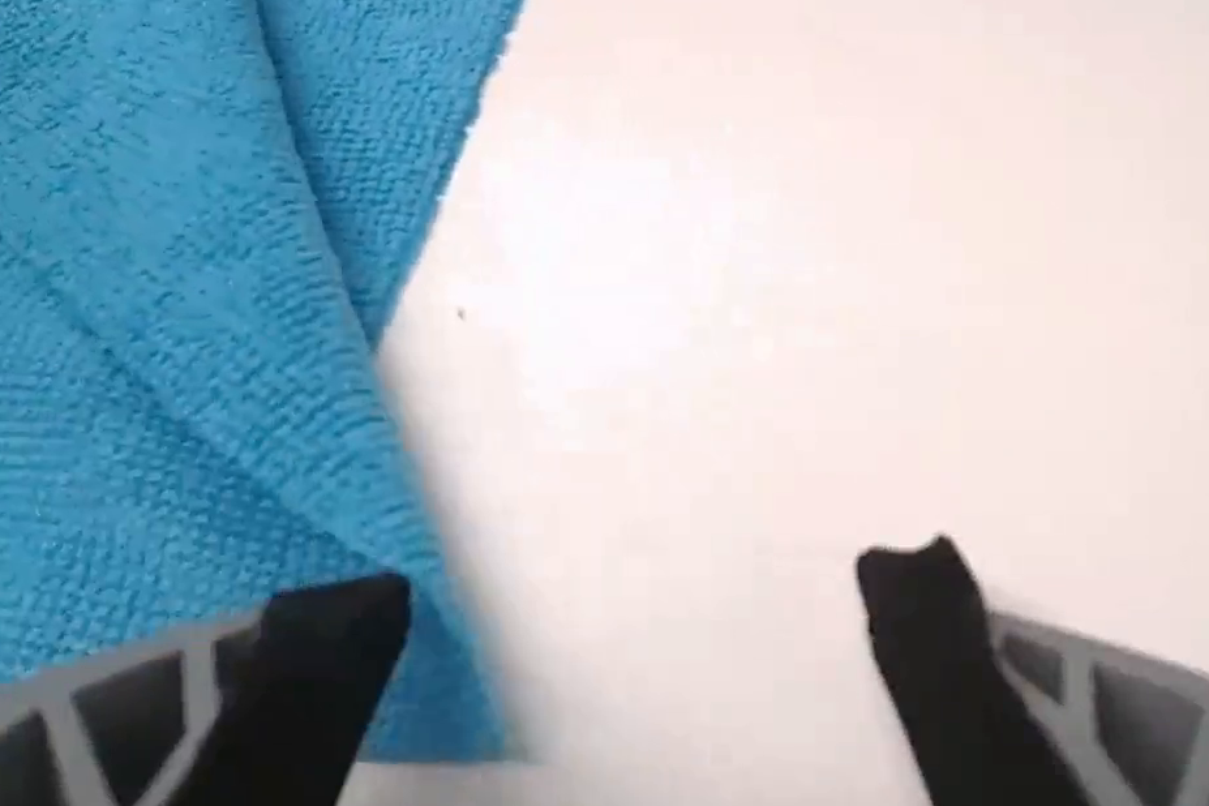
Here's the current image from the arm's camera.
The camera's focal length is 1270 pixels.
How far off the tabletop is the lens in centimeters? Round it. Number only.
12
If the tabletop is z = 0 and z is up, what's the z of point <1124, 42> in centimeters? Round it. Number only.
0
